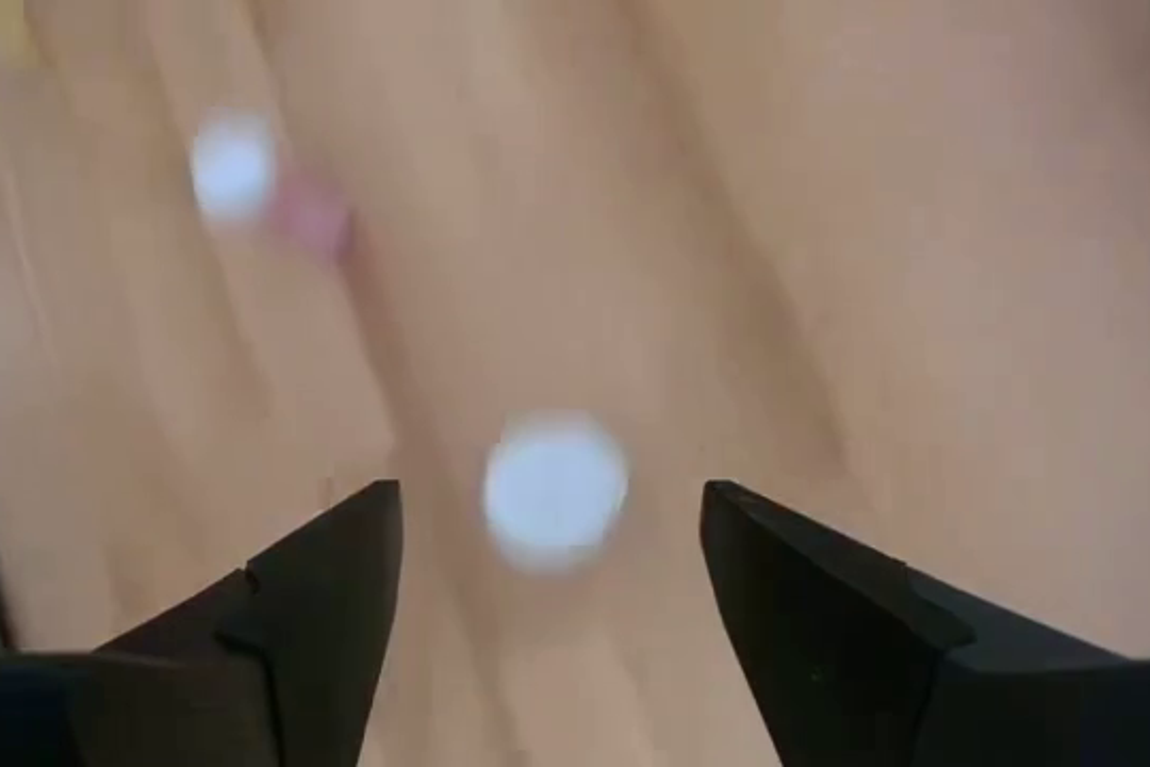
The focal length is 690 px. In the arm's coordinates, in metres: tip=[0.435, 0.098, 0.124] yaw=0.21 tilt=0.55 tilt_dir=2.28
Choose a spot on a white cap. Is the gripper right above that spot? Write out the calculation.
White cap: at (554, 488)
Where the gripper would land: (632, 489)
Error right in the picture ≈ -0.026 m
Error up in the picture ≈ 0.001 m
Picture right, in the arm's axes = (cos(yaw), sin(yaw)) = (cos(0.21), sin(0.21)) = (0.978, 0.208)
Picture up, in the arm's axes = (-sin(yaw), cos(yaw)) = (-0.208, 0.978)
Move = error right · picture right + error up · picture up = -0.026 · (0.978, 0.208) + 0.001 · (-0.208, 0.978) = (-0.026, -0.004) m
Goal = tip + move = (0.435, 0.098) + (-0.026, -0.004) = (0.409, 0.094) m
Length of the move = √((-0.026)² + (-0.004)²) = 0.026 m
Lined up (within 0.02 m)? 0.026 ≥ 0.02, so no
